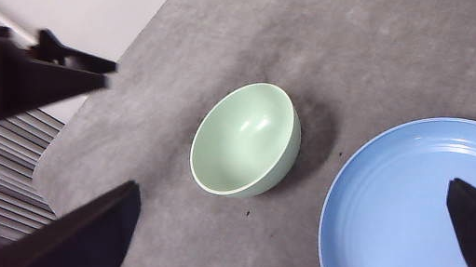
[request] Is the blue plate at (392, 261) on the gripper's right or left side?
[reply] Confirmed: right.
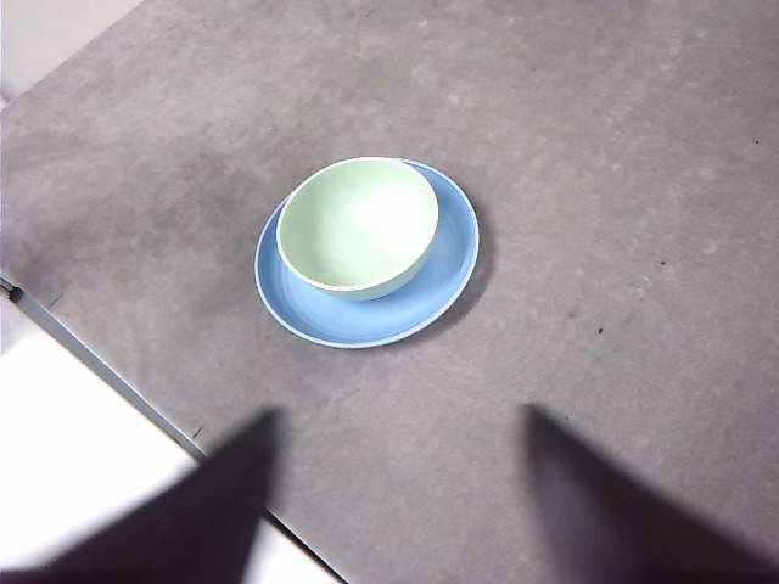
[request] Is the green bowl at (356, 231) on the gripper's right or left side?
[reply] Confirmed: left.
